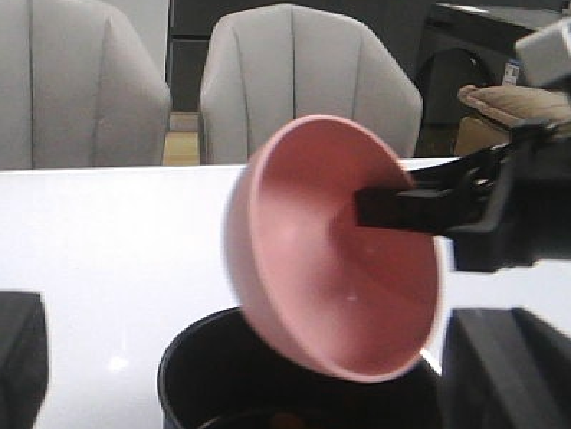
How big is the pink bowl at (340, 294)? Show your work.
Actual span ≈ 12.9 cm
Edges: (286, 126), (373, 381)
Span in the image = √((373 - 286)² + (381 - 126)²) = 269 px
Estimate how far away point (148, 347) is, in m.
0.576
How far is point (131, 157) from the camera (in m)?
1.330
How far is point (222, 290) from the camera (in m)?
0.676
